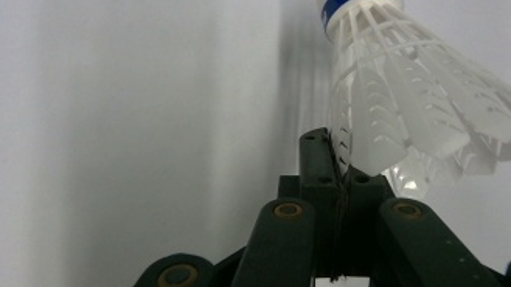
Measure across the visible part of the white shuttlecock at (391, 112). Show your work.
Actual size ~ 4.2 cm
Edge pixels: (342, 169), (451, 46)
Size in the image = sqrt((451 - 342)**2 + (169 - 46)**2) = 164 px
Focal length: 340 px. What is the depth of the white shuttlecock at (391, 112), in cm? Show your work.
Depth = focal length * actual size / size in the image = 340 * 4.2 / 164 = 8.7 cm
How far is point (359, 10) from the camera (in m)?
0.092
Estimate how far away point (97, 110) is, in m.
0.136
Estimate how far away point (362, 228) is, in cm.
8.3
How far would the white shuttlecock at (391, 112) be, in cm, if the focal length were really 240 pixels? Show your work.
Depth = focal length * actual size / size in the image = 240 * 4.2 / 164 = 6.1 cm
